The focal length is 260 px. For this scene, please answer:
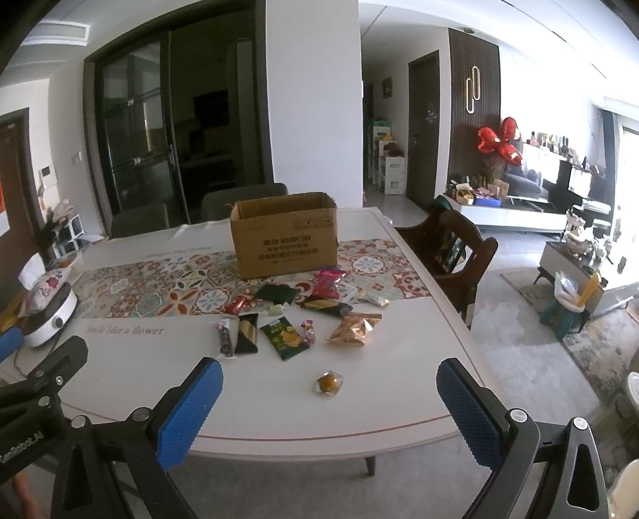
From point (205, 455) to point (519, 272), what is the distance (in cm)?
244.2

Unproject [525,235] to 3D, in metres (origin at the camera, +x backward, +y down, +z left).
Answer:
(-2.495, -0.367, -2.545)

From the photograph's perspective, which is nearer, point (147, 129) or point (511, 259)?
point (147, 129)

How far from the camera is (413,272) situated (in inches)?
22.98

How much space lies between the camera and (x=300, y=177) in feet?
5.46

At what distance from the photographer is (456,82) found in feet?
6.25

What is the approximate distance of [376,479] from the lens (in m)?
0.68

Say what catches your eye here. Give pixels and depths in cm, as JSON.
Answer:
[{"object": "golden-brown bag", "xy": [355, 328], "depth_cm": 39.8}, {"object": "small round wrapped snack", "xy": [328, 383], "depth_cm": 33.1}, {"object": "pink bag", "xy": [326, 283], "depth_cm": 53.2}, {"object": "green packet", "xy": [284, 337], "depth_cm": 41.6}, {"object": "wooden chair", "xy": [457, 253], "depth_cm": 72.2}]

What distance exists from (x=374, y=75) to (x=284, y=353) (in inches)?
200.11

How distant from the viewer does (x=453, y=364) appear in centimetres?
8.9

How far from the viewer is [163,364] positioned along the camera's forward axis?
1.219 ft

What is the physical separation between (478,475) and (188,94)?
2708mm

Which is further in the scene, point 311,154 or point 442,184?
point 442,184

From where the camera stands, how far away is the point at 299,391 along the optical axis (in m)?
0.33

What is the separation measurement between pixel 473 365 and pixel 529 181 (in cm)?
331.0

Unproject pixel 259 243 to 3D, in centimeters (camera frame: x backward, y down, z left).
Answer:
(-54.9, -3.5, 12.7)

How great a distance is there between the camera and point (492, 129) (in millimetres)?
2122

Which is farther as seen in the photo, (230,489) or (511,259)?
(511,259)
